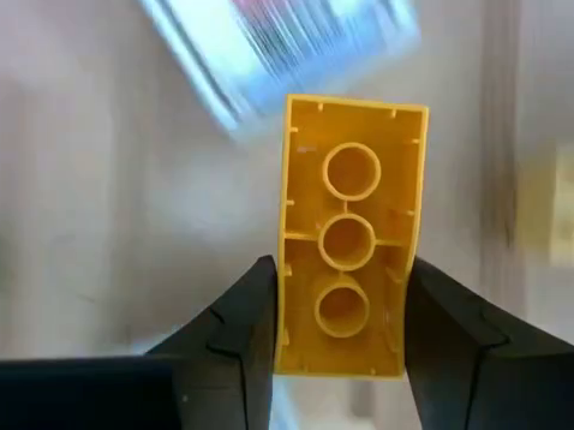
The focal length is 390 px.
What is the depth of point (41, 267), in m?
0.13
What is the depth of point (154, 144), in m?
0.13
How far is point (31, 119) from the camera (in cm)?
12.7
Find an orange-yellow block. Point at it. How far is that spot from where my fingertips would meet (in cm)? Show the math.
Where the fingertips would meet: at (342, 280), depth: about 10.9 cm
Orange-yellow block: at (356, 141), depth: about 8.8 cm
Ahead = object depth - fingertip depth = 8.8 - 10.9 = -2.1 cm
Right of the fingertips: about 0.1 cm
Down from the fingertips: about -3.5 cm
Distance = sqrt(ahead^2 + right^2 + down^2) = sqrt((-2.1)^2 + 0.1^2 + (-3.5)^2) = 4.1 cm
